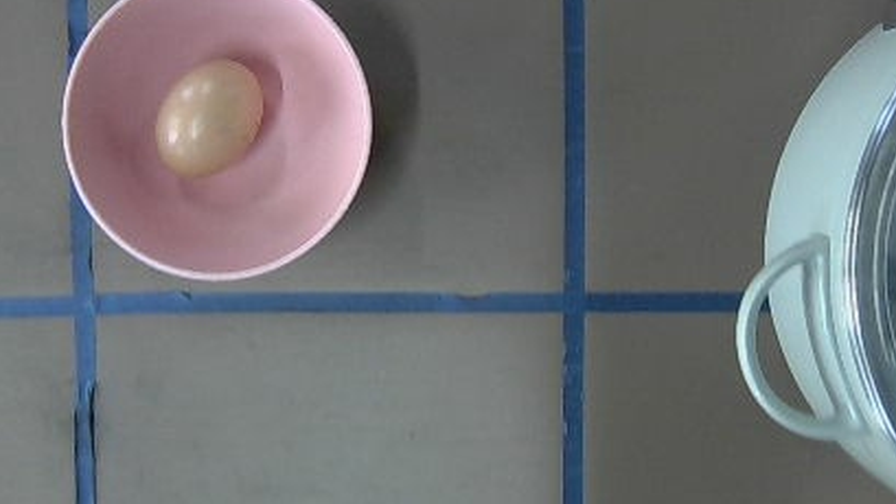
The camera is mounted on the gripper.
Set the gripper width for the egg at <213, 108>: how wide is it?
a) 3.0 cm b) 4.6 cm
b)

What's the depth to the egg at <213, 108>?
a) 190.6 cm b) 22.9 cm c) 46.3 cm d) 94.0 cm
c)

